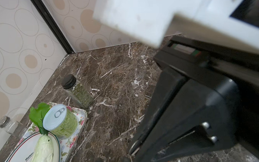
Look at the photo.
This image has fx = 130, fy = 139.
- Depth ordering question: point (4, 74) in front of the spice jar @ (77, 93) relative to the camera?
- No.
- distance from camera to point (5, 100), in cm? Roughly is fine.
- 44 centimetres.
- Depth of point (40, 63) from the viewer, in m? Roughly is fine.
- 0.58 metres.
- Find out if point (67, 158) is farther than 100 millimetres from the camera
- Yes.
